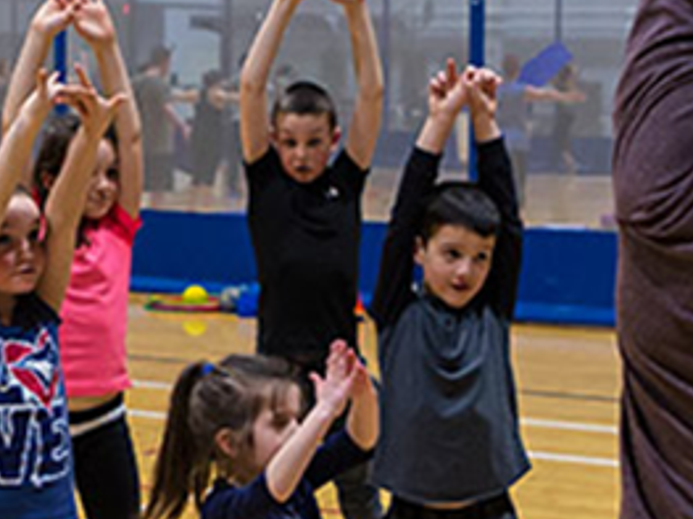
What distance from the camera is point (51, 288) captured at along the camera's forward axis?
3540mm

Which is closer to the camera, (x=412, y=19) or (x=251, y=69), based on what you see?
(x=251, y=69)

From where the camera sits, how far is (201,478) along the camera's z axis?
3371 mm

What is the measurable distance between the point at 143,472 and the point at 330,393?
4150mm

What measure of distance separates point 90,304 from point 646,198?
283cm

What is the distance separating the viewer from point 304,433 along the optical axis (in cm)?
305

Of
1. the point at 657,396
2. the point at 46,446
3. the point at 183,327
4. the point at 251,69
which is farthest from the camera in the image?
the point at 183,327

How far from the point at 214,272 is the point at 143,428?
444 cm

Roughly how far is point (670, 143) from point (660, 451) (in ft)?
0.83

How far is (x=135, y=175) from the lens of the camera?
4.35 meters

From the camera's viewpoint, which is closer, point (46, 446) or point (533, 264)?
point (46, 446)

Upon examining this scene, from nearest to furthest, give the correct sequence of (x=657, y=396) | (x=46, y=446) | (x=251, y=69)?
(x=657, y=396)
(x=46, y=446)
(x=251, y=69)

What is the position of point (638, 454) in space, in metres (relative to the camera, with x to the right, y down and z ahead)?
(0.24, 0.16, 1.67)

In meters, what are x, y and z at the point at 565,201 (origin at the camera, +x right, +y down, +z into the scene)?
(1.30, -0.35, 11.91)

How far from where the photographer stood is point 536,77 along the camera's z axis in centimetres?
1233

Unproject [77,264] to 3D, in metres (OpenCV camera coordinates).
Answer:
(-0.60, 0.01, 4.36)

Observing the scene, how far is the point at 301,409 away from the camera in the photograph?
11.1 ft

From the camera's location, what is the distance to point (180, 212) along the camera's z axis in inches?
504

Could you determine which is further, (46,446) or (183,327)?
(183,327)

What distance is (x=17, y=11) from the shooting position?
13.7 meters

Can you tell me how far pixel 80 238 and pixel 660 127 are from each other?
290 cm

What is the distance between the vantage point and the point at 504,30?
12.8 m

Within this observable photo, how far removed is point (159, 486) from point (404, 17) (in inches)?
383
